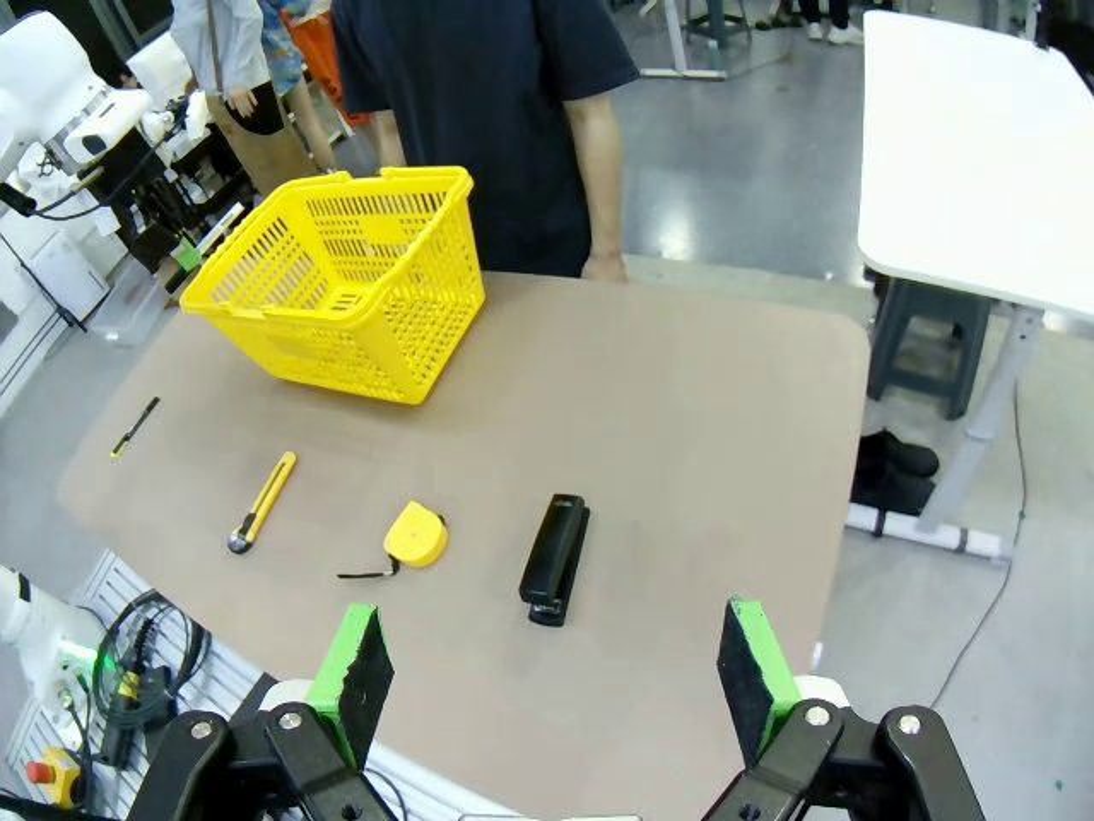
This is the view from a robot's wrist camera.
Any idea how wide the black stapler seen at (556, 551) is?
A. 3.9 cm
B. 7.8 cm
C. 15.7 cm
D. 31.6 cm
A
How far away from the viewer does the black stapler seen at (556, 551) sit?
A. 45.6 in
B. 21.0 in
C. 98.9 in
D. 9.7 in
B
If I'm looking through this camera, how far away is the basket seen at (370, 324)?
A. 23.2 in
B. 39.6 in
A
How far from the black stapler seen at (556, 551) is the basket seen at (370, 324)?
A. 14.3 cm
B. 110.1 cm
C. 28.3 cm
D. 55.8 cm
C
